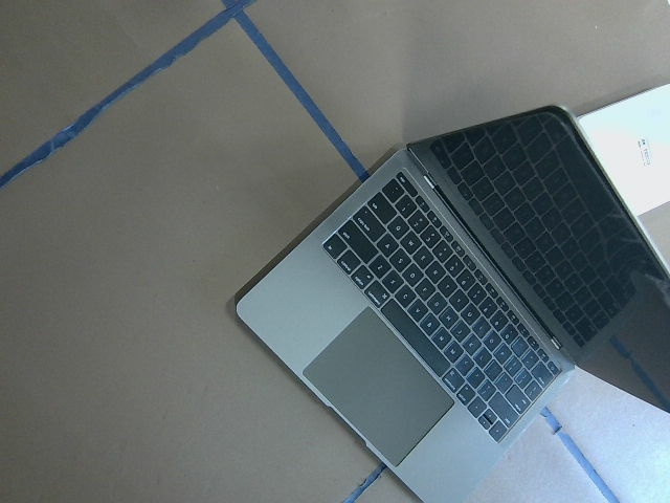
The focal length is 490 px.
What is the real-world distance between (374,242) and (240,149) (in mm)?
144

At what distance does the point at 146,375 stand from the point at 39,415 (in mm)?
82

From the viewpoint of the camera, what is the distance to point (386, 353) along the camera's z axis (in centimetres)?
45.6

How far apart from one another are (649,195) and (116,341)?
0.55 meters

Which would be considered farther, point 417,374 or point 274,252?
point 417,374

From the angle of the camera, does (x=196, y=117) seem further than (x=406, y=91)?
No

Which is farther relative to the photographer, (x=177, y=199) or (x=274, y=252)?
(x=274, y=252)

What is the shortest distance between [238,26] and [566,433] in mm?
525

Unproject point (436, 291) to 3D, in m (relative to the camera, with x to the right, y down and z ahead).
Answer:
(0.096, 0.036, 0.467)

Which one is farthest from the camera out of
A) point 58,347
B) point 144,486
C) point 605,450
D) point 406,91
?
point 605,450

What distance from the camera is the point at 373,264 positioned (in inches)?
17.57

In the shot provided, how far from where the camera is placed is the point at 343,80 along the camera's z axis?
43.2 centimetres

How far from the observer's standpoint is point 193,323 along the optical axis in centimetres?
40.7

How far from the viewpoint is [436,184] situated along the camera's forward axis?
18.09 inches

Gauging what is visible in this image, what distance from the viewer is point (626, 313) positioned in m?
0.37

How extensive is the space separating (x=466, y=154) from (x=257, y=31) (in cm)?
20.2

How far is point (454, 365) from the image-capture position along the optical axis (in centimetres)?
47.8

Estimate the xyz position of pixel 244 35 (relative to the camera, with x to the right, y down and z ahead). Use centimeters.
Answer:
(-7.6, -18.2, 40.5)

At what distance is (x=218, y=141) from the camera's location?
0.40m

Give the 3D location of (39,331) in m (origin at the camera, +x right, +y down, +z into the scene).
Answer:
(-0.227, 0.059, 0.373)

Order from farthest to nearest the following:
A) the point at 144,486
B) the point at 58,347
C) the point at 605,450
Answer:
the point at 605,450, the point at 144,486, the point at 58,347

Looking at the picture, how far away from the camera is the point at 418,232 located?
18.01 inches

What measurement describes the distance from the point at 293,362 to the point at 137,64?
0.28 m
